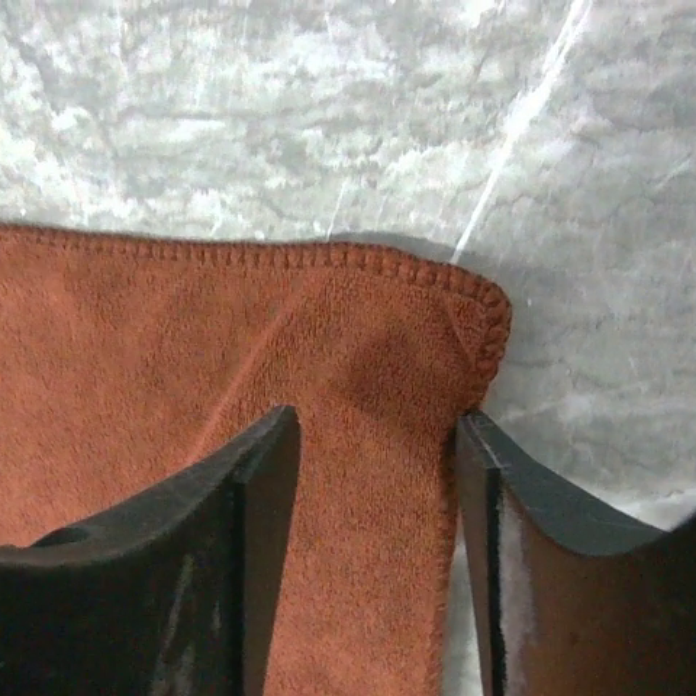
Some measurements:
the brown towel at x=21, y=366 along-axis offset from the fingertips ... 43 mm
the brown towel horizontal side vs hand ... left
